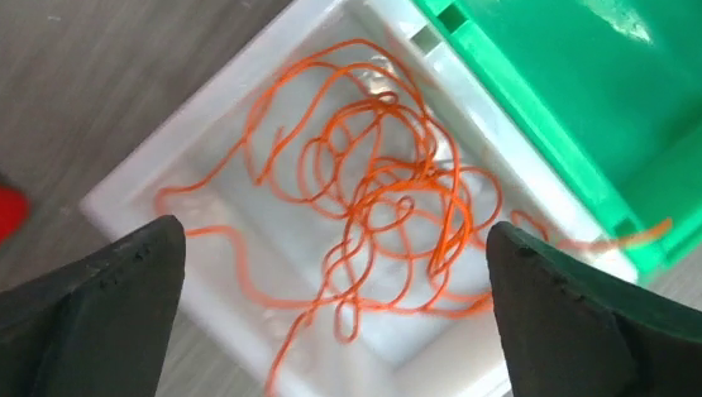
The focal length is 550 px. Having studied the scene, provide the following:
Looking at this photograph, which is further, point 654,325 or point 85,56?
point 85,56

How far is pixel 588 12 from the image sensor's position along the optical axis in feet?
0.768

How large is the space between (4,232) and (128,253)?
0.555 feet

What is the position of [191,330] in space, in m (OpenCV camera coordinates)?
(-0.078, 0.065, 0.272)

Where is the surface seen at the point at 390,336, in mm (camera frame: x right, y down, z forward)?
(19, 67, 271)

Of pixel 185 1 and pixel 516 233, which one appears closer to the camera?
pixel 516 233

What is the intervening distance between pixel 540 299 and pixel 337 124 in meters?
0.152

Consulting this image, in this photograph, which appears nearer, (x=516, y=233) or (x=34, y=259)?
(x=516, y=233)

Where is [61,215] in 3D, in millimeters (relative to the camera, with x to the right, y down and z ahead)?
(-136, 8, 255)

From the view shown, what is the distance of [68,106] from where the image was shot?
0.791 feet

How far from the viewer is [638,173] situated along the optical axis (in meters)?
0.253

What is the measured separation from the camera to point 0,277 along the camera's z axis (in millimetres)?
262

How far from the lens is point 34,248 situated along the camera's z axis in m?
0.259

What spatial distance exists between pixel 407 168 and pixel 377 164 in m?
0.014

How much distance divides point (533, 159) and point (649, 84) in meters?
0.112

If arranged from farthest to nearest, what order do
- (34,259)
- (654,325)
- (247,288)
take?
(34,259) > (247,288) > (654,325)

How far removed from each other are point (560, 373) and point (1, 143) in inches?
9.89

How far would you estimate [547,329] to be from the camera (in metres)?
0.104

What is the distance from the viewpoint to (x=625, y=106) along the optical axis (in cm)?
24.6

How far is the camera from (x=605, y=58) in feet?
0.786

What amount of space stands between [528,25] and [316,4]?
0.117m

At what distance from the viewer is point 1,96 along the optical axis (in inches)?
9.41

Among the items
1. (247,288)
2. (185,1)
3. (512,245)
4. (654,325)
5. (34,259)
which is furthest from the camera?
(34,259)
